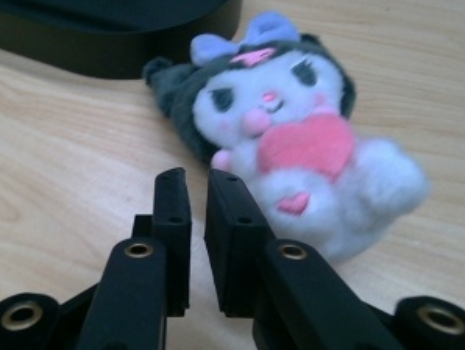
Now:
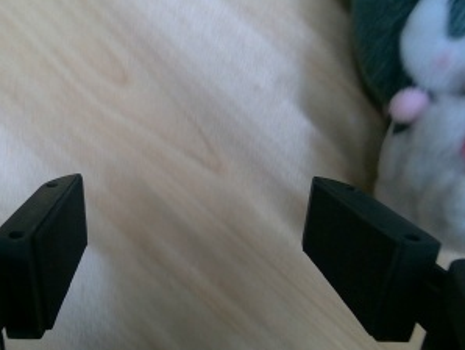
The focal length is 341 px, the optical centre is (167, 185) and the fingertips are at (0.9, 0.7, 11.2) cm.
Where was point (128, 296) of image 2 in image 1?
out of view
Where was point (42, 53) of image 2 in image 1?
out of view
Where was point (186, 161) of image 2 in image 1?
[75, 269]
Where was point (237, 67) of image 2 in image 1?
[110, 188]
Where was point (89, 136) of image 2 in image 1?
out of view
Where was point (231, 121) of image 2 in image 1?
[111, 226]
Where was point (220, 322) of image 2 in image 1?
out of view
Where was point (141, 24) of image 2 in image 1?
[30, 177]
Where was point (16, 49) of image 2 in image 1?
out of view
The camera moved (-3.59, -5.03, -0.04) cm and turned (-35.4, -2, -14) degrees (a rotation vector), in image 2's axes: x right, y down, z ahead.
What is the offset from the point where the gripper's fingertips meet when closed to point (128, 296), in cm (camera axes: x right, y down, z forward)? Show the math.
In image 1: out of view, so can't triangulate
Depth ≈ 12.8 cm
Right of the camera = (x − centre x) × depth / focal length = (128 − 167) × 12.8 / 341 = -1.5 cm
Down from the camera = (y − centre y) × depth / focal length = (296 − 185) × 12.8 / 341 = 4.2 cm
From the fingertips = (right, down, depth) − fingertips = (-1.5, 4.2, 12.8) − (0.9, 0.7, 11.2) = (-2.4, 3.5, 1.6) cm
Is that point where the fingertips would close? no
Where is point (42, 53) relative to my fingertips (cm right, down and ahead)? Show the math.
In image 1: out of view, so can't triangulate
Depth ≈ 12.9 cm
Right of the camera = (x − centre x) × depth / focal length = (42 − 167) × 12.9 / 341 = -4.7 cm
Down from the camera = (y − centre y) × depth / focal length = (53 − 185) × 12.9 / 341 = -5.0 cm
From the fingertips = (right, down, depth) − fingertips = (-4.7, -5.0, 12.9) − (0.9, 0.7, 11.2) = (-5.6, -5.7, 1.7) cm
Is that point where the fingertips would close? no
